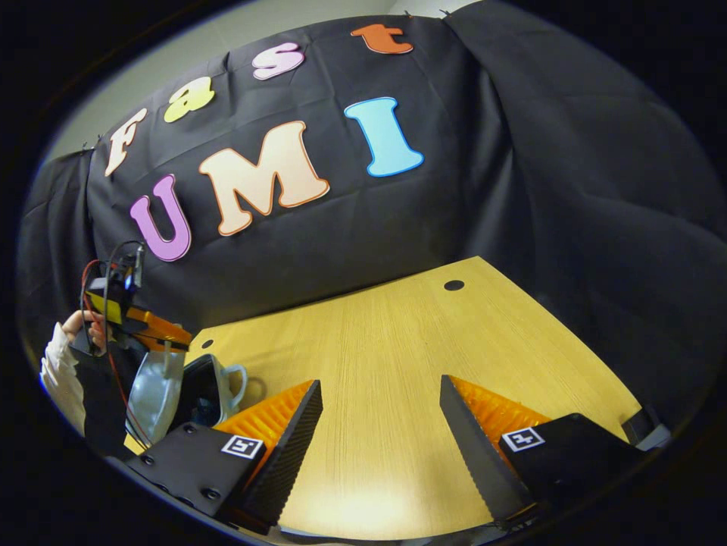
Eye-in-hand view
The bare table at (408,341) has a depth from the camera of 18.9 inches.
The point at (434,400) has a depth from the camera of 12.8 inches.
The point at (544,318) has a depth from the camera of 15.0 inches.
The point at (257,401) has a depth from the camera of 16.1 inches.
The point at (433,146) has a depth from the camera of 24.6 inches.
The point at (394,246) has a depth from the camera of 28.2 inches.
